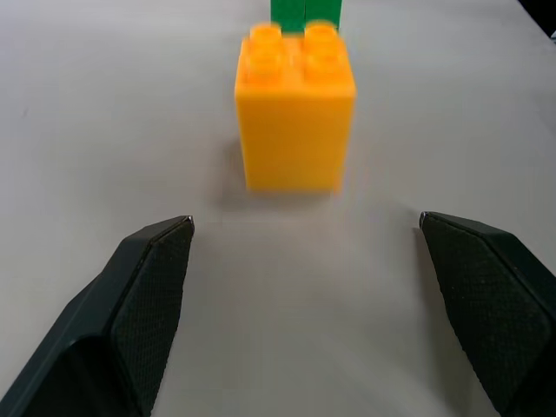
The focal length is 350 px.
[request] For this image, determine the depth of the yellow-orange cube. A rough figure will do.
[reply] 94 mm.
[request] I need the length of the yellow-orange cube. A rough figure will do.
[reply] 48 mm.
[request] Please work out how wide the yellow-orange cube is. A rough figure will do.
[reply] 31 mm.
